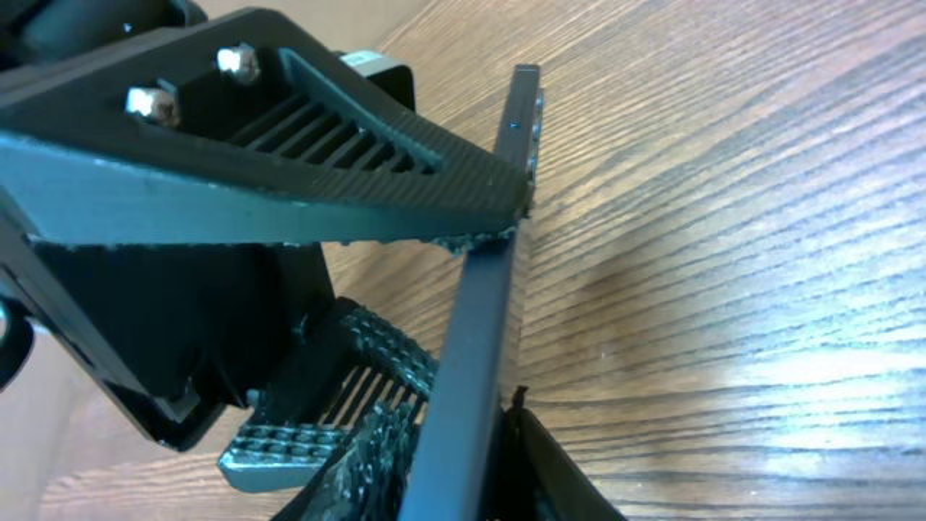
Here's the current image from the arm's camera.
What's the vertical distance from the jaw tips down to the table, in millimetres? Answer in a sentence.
The drop is 137 mm.
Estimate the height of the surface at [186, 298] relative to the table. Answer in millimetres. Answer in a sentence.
It's 173 mm up.
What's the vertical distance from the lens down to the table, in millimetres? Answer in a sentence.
It's 217 mm up.
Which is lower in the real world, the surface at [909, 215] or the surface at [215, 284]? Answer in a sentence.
It's the surface at [909, 215].
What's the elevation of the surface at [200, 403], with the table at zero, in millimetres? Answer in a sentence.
It's 151 mm up.
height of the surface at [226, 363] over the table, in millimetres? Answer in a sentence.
It's 152 mm up.
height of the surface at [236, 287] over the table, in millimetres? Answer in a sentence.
Its height is 159 mm.
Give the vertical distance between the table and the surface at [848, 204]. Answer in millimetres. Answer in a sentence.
Its height is 0 mm.
